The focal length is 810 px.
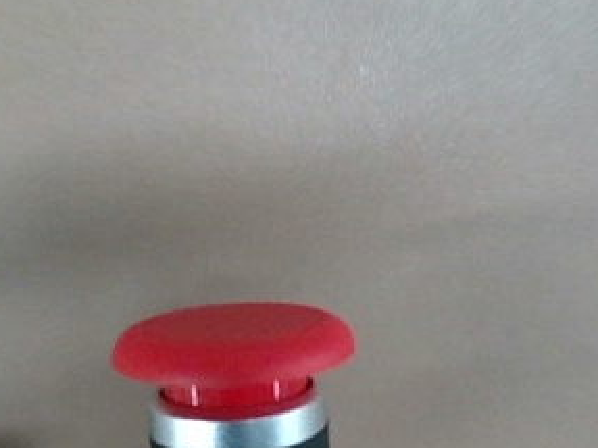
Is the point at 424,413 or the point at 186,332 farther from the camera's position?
the point at 424,413

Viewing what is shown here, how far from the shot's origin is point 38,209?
0.20m

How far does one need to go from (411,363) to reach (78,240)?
92 mm

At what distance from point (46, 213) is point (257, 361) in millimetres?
98

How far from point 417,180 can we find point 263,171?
3.8 cm

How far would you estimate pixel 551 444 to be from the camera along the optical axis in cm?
21.3

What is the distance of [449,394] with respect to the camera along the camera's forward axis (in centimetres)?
21.1

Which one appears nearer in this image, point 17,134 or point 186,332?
point 186,332

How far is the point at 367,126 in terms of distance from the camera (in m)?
0.20

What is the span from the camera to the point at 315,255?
0.21m

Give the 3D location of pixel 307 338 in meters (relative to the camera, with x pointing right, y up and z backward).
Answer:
(0.001, -0.019, -0.135)

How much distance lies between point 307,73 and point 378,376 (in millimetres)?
79

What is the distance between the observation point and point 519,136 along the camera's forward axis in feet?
0.66

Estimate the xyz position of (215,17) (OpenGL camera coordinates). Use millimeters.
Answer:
(-20, 48, -199)

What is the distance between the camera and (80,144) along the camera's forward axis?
0.20 meters

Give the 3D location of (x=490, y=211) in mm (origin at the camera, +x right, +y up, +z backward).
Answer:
(48, 3, -205)

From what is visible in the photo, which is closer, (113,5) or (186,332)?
(186,332)

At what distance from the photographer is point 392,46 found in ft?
0.66

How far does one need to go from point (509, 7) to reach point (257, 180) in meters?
0.07

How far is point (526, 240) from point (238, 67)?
0.08m

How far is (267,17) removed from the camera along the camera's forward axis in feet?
0.65
